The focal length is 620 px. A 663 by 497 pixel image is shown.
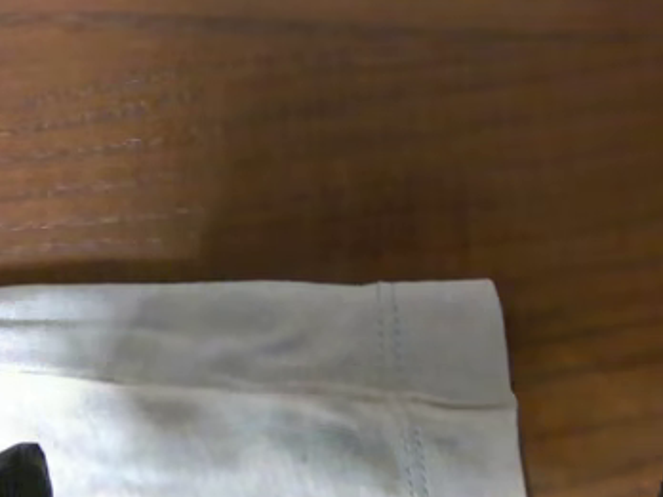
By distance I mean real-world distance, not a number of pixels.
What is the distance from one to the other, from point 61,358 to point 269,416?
4.3 centimetres

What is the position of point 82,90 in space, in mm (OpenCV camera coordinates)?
(-49, -31, 124)

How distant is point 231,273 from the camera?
0.399 ft

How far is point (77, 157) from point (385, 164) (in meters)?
0.061

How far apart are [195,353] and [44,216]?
0.133 feet

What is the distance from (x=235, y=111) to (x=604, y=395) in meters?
0.090

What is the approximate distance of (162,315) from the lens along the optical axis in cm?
12.2

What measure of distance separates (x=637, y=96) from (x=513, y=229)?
3.4cm

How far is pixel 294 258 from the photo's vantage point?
121mm

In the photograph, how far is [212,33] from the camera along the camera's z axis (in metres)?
0.122

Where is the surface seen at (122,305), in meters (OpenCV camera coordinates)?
(-0.041, 0.011, 0.123)

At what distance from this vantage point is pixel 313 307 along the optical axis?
0.120 m

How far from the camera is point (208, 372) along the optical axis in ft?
0.399

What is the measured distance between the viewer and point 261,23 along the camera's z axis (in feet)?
0.396

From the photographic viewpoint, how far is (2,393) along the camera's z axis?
0.124 metres

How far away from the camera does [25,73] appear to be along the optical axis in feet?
0.408

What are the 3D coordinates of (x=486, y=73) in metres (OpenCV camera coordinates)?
(0.030, -0.033, 0.118)
